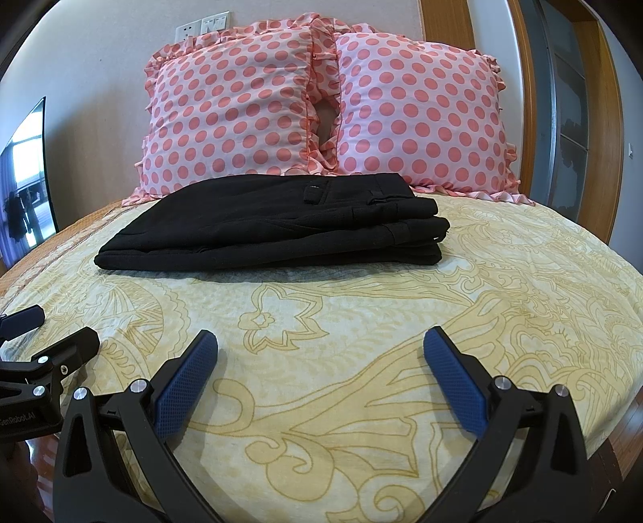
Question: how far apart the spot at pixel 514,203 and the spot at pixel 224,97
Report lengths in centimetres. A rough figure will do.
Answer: Estimated: 65 centimeters.

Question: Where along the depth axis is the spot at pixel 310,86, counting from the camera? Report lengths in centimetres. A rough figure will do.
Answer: I'd estimate 44 centimeters.

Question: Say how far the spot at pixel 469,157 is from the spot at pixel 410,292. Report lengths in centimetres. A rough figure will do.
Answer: They're about 39 centimeters apart.

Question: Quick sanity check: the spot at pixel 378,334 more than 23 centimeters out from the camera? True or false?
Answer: false

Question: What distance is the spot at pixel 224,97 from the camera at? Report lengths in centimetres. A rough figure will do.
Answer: Roughly 41 centimeters.

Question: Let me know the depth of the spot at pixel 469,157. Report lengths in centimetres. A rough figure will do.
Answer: 38 centimeters, roughly.

